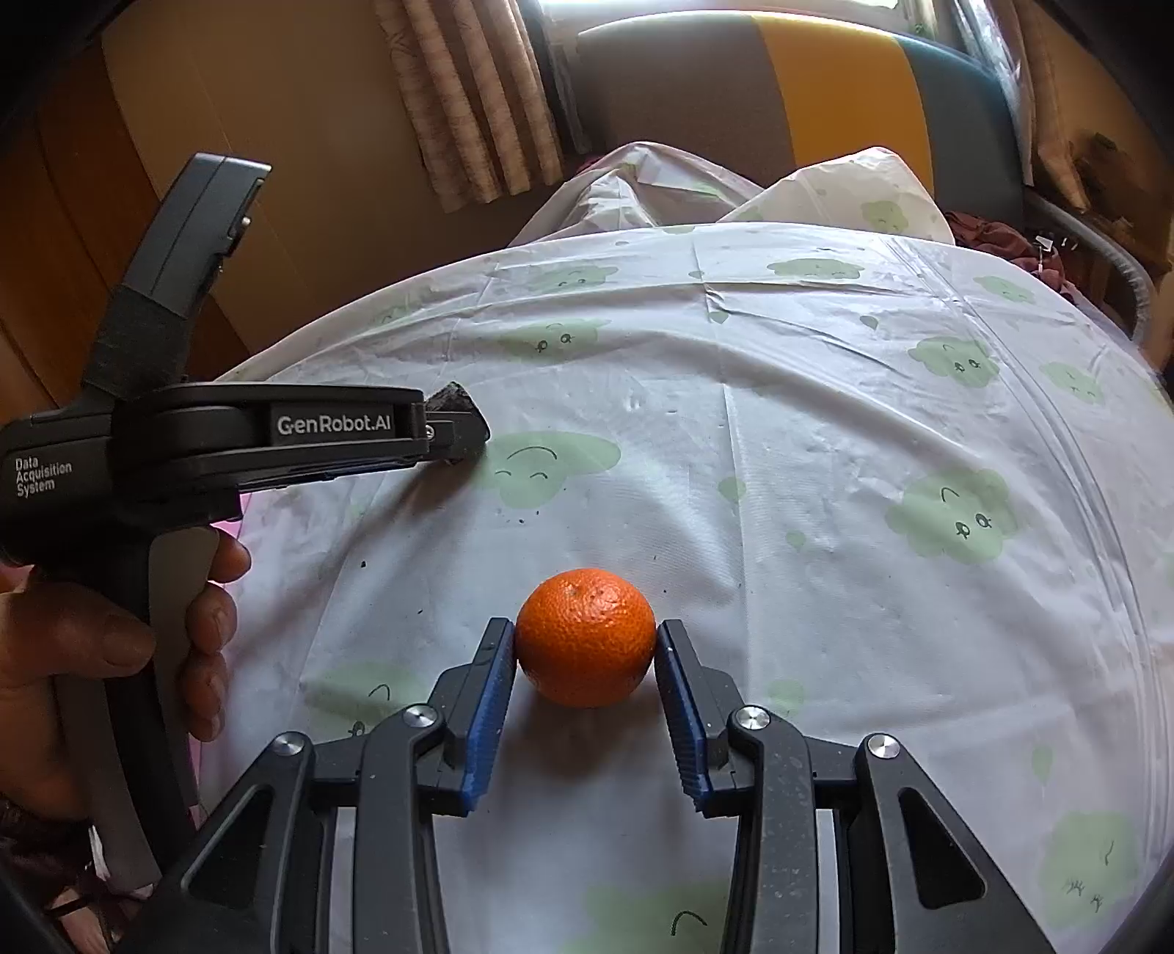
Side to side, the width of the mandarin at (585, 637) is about 0.037 meters.
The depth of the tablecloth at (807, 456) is 0.164 meters.
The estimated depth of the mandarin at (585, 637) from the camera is 0.107 meters.
